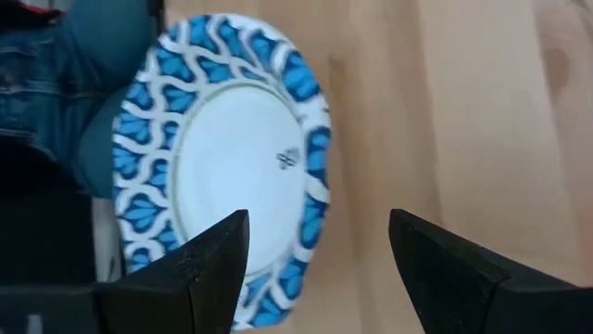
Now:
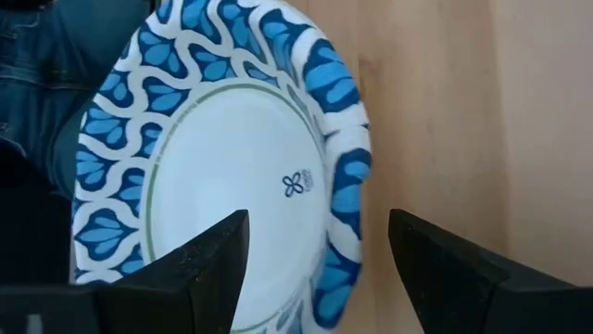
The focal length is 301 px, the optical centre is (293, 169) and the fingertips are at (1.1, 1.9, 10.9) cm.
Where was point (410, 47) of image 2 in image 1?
[365, 47]
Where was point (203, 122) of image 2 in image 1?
[213, 116]
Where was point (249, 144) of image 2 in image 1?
[250, 132]
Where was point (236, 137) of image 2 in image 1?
[240, 128]
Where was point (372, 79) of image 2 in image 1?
[340, 73]
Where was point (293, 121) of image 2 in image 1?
[281, 109]
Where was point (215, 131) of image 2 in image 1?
[223, 124]
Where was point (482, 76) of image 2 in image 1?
[416, 69]
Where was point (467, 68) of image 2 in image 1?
[405, 62]
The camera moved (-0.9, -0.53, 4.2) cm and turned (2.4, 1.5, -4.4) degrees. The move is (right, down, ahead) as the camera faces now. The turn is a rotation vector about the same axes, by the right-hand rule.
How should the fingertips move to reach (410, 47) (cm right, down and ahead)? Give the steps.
In image 1: (365, 47)
Lens distortion: small
With the camera's turn undone = (365, 47) rotated by (-2.4, -1.5, 4.4) degrees = (364, 68)
Disparity in x = 364 − 410 = -46 px
Pixels from centre = 364 − 293 = 71 px
Depth = (focal length × move right − pixels from centre × move ahead) ÷ disparity = (301 × (-0.9) − 71 × 4.2) ÷ (-46) = (-270.9 − 298.2) ÷ (-46) = -569.1 ÷ (-46) = 12.4 cm
Right of the camera = (x − centre x) × depth ÷ focal length = (410 − 293) × 12.4 ÷ 301 = 4.8 cm
Down from the camera = (y − centre y) × depth ÷ focal length = (47 − 169) × 12.4 ÷ 301 = -5.0 cm
From the fingertips = (right, down, depth) − fingertips = (4.8, -5.0, 12.4) − (1.1, 1.9, 10.9) = (3.7, -6.9, 1.5) cm
Between the fingers? no
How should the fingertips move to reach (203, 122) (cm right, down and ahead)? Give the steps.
In image 1: (213, 116)
Lens distortion: small
With the camera's turn undone = (213, 116) rotated by (-2.4, -1.5, 4.4) degrees = (209, 122)
Disparity in x = 209 − 203 = 6 px, too small to triangulate
Estimated depth ≈ 16.2 cm
Right of the camera = (x − centre x) × depth ÷ focal length = (203 − 293) × 16.2 ÷ 301 = -4.8 cm
Down from the camera = (y − centre y) × depth ÷ focal length = (122 − 169) × 16.2 ÷ 301 = -2.5 cm
From the fingertips = (right, down, depth) − fingertips = (-4.8, -2.5, 16.2) − (1.1, 1.9, 10.9) = (-5.9, -4.4, 5.3) cm
Between the fingers? no
